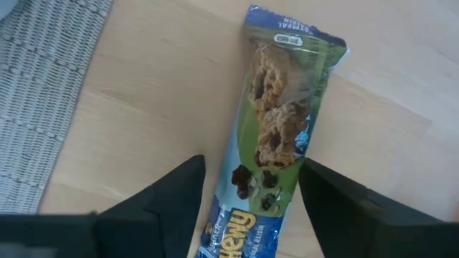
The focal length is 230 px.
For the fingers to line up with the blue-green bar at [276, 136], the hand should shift 0.7 centimeters right.
